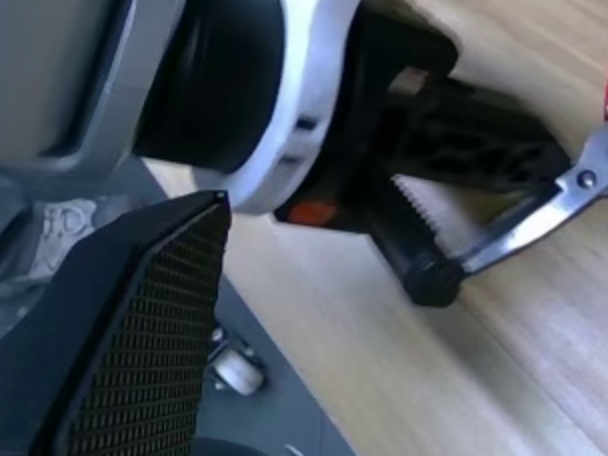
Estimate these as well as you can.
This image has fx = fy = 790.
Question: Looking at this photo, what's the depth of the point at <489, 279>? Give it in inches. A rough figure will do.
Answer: 10 inches

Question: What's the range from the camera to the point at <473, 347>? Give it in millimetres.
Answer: 244 millimetres

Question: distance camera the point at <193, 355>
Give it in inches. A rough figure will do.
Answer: 4 inches

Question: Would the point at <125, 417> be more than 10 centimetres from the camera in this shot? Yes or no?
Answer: No

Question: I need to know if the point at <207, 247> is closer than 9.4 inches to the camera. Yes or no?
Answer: Yes

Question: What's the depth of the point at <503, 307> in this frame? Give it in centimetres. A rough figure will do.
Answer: 24 centimetres

